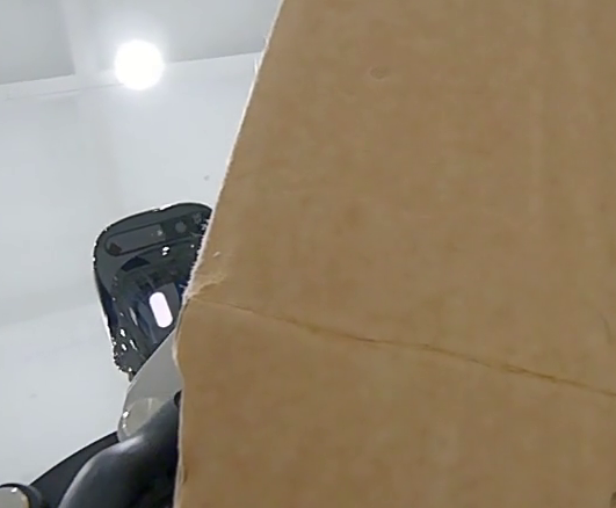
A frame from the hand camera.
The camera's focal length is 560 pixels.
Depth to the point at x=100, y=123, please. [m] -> Close to 3.311 m.
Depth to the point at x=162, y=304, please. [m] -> Close to 0.555 m.
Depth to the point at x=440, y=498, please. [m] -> Close to 0.062 m.
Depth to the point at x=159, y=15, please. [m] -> Close to 3.175 m.
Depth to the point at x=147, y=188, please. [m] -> Close to 3.525 m.
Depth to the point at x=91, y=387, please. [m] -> Close to 3.950 m.
